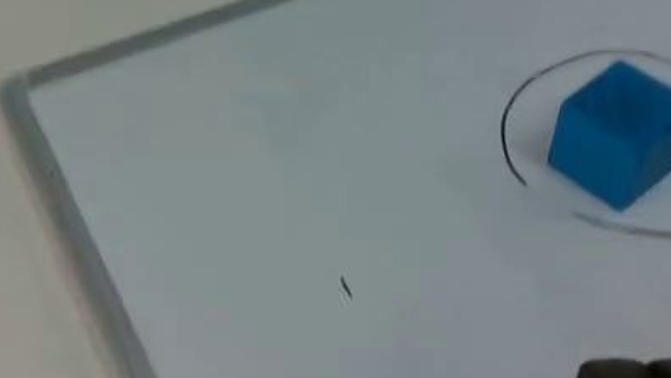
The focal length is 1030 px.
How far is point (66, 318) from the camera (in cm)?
52.6
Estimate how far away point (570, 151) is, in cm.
55.6
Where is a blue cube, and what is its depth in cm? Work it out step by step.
Position in the image: (622, 127)
Edge pixels: (584, 187), (653, 79)
Apparent size = sqrt((653 - 584)^2 + (187 - 79)^2) = 128 px
Real size: about 6.6 cm
Depth = focal length * real size / apparent size = 1030 * 6.6 / 128 = 53.1 cm
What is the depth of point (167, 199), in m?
0.577
